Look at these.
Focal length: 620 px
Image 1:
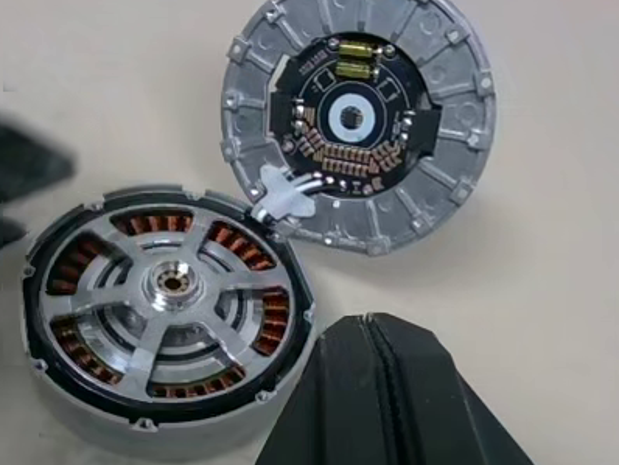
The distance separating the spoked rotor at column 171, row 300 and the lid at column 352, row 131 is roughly 81 millimetres.
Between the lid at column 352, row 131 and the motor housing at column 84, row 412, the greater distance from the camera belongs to the lid.
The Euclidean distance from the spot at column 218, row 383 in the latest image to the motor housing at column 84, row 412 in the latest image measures 39 millimetres.
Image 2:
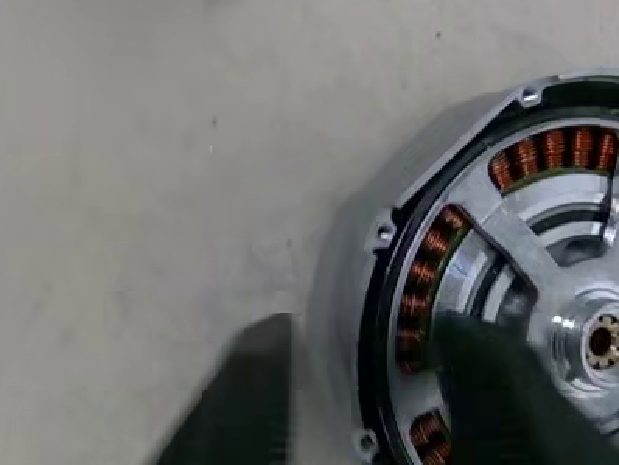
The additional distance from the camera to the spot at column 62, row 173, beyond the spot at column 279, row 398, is 36 millimetres.
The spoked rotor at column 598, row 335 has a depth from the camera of 103 millimetres.
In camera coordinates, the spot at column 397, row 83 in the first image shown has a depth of 200 millimetres.
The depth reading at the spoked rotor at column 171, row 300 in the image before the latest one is 191 millimetres.
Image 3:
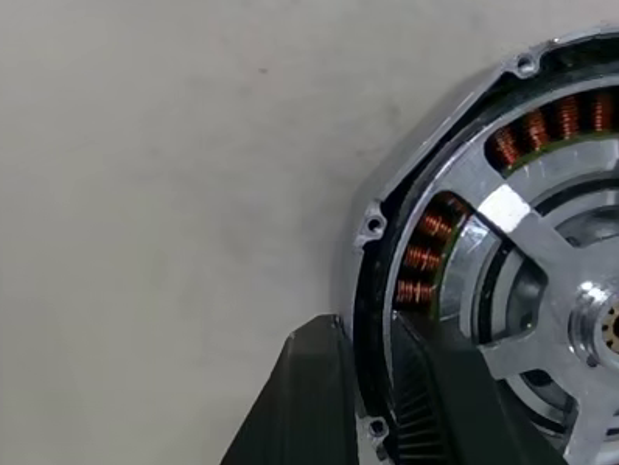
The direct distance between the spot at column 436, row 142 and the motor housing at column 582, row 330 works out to 39 millimetres.
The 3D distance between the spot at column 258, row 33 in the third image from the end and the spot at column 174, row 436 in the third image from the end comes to 132 millimetres.
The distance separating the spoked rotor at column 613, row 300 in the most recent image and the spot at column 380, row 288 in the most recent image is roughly 36 millimetres.
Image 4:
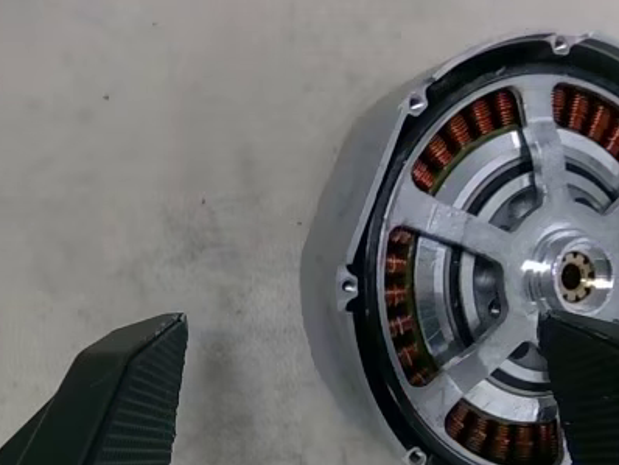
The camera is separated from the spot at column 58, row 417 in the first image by 186 millimetres.
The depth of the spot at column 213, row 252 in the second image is 118 millimetres.
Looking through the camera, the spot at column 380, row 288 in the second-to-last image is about 104 millimetres away.
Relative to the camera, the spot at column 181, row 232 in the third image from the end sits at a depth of 116 millimetres.
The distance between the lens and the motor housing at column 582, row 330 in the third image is 97 millimetres.
